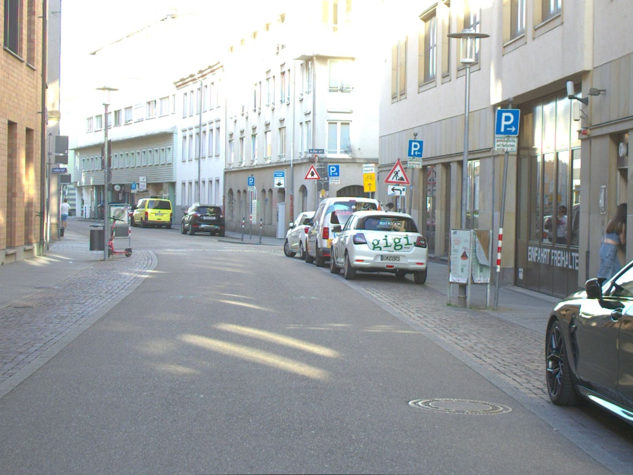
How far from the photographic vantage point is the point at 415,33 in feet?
140

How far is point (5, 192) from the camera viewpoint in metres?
31.6

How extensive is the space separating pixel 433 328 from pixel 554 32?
1139 cm

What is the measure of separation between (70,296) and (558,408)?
12.8m

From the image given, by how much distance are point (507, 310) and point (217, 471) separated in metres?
13.2

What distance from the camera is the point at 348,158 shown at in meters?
46.7

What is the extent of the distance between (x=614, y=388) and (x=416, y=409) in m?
1.58

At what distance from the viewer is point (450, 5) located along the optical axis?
37418mm

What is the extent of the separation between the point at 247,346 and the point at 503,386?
3.22 meters

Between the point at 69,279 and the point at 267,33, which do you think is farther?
the point at 267,33

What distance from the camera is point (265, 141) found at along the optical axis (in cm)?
7154

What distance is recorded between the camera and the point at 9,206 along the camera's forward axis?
31.6 metres

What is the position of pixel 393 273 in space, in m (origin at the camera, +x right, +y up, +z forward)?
(1.70, -0.78, 29.68)

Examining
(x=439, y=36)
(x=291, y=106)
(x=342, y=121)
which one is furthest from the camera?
(x=291, y=106)

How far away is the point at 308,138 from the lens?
2403 inches

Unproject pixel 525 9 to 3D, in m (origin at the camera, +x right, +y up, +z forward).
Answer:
(4.59, 4.98, 29.88)

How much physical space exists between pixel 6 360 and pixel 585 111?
13040 millimetres

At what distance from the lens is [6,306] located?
19760 mm

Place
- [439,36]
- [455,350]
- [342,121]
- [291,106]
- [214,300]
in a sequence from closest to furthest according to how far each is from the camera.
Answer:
[455,350] → [214,300] → [439,36] → [342,121] → [291,106]

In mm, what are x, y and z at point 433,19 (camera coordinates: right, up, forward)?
(3430, 6377, 39906)

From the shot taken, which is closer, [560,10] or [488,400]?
[488,400]

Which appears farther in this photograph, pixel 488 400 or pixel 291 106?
pixel 291 106

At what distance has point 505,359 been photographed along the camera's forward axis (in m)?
13.5
